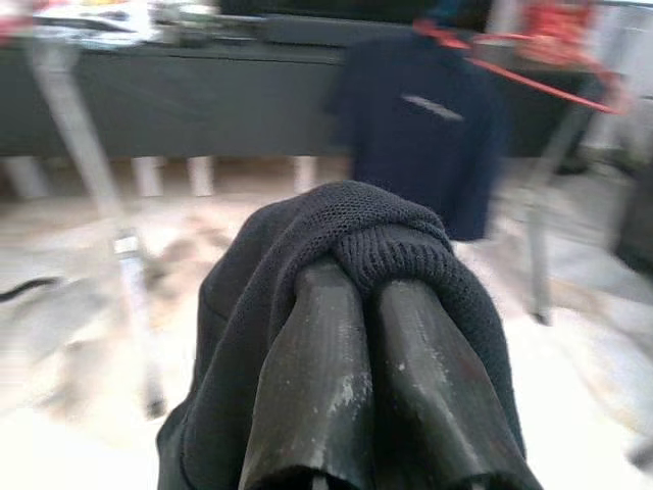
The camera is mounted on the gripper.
- Along the viewing direction, how far away is pixel column 108, row 312?
- about 105.6cm
- Based on this photo, what's the distance between pixel column 28, row 379 and pixel column 48, row 443?
- about 17.5cm
- What distance separates pixel column 61, row 425 from the camera?
- about 82.7cm
- What's nearer the camera in this picture, pixel column 330, row 308 or pixel column 28, row 379?
- pixel column 330, row 308
- Which is nearer in depth, pixel column 48, row 443 or pixel column 311, row 200?
- pixel column 311, row 200
- How far off is pixel column 330, row 308 from pixel column 311, row 200?
- about 4.4cm
- For this image, is pixel column 328, row 237 less than 6cm away from the camera?
- no
